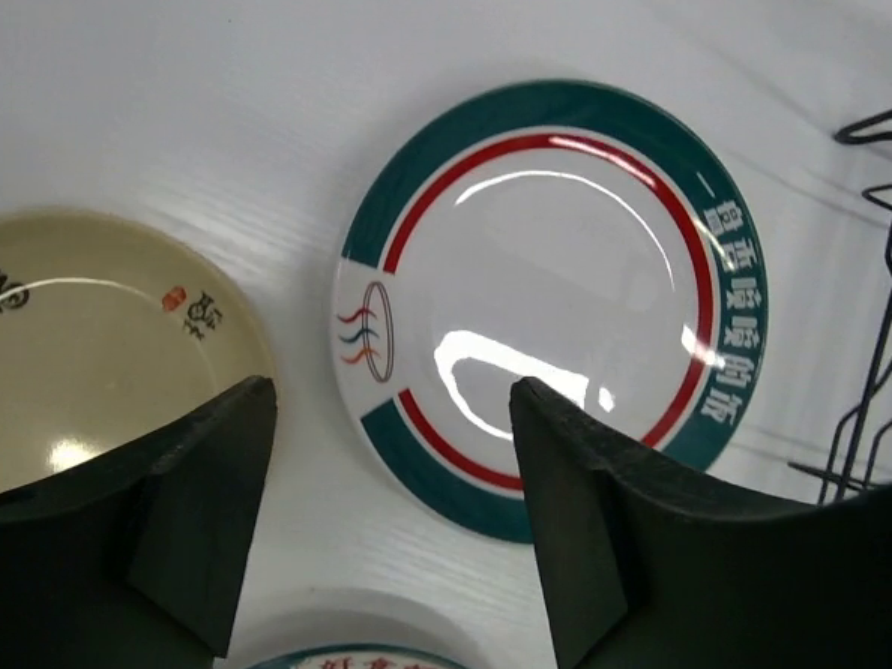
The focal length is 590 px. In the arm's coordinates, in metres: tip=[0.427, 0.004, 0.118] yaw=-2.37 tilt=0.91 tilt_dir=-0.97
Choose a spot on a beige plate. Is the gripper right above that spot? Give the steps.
Beige plate: at (83, 330)
Where the gripper would land: (354, 367)
Error right in the image ≈ -0.104 m
Error up in the image ≈ 0.016 m
Image right, in the arm's axes = (cos(yaw), sin(yaw)) = (cos(-2.37), sin(-2.37)) = (-0.717, -0.697)
Image up, in the arm's axes = (-sin(yaw), cos(yaw)) = (0.697, -0.717)
Move = error right × image right + error up × image up = -0.104 × (-0.717, -0.697) + 0.016 × (0.697, -0.717) = (0.086, 0.061) m
New position = tip + move = (0.427, 0.004) + (0.086, 0.061) = (0.513, 0.065) m
Distance to move = √(0.086² + 0.061²) = 0.105 m
Lined up (within 0.02 m)? 0.105 ≥ 0.02, so no
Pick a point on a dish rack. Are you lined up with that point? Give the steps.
Dish rack: at (870, 129)
Where the gripper would land: (354, 367)
Error right in the image ≈ 0.269 m
Error up in the image ≈ 0.116 m
Image right, in the arm's axes = (cos(yaw), sin(yaw)) = (cos(-2.37), sin(-2.37)) = (-0.717, -0.697)
Image up, in the arm's axes = (-sin(yaw), cos(yaw)) = (0.697, -0.717)
Move = error right × image right + error up × image up = 0.269 × (-0.717, -0.697) + 0.116 × (0.697, -0.717) = (-0.112, -0.271) m
New position = tip + move = (0.427, 0.004) + (-0.112, -0.271) = (0.315, -0.267) m
Distance to move = √((-0.112)² + (-0.271)²) = 0.293 m
Lined up (within 0.02 m)? 0.293 ≥ 0.02, so no
